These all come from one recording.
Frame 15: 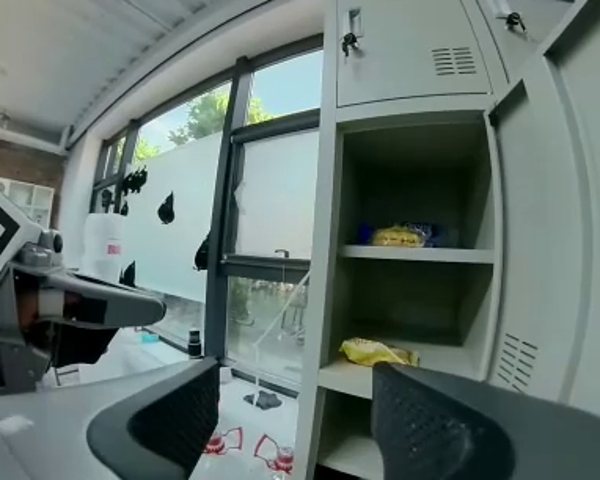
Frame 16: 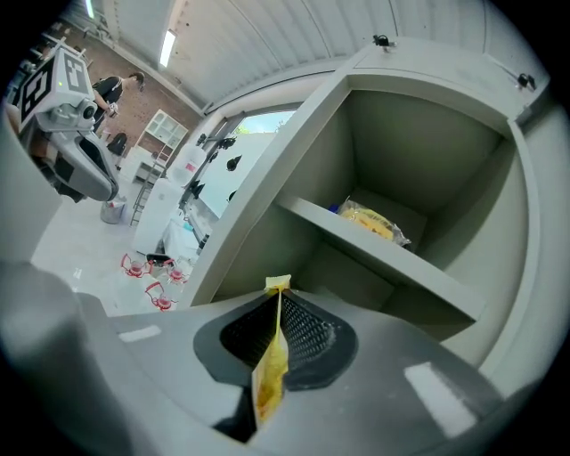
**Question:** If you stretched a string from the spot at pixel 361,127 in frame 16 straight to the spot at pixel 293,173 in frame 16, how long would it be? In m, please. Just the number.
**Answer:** 0.21

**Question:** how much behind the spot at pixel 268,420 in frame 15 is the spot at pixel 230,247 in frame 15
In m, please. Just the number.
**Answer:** 0.53

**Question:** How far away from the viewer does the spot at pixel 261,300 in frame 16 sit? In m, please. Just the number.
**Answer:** 0.09

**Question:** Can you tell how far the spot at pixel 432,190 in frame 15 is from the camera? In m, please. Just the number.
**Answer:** 0.66

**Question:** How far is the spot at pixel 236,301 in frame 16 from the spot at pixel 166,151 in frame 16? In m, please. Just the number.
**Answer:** 4.63

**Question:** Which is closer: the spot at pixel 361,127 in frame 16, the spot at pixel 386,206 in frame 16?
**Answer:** spot at pixel 361,127 in frame 16

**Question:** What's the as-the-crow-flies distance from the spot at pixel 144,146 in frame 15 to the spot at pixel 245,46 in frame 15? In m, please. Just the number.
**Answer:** 1.56

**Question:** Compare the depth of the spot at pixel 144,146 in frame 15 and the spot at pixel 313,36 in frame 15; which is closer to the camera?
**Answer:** spot at pixel 313,36 in frame 15

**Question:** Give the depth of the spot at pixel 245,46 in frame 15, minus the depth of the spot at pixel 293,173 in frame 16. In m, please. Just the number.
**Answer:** 1.21

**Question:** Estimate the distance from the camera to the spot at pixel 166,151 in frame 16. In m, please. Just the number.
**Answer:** 2.76

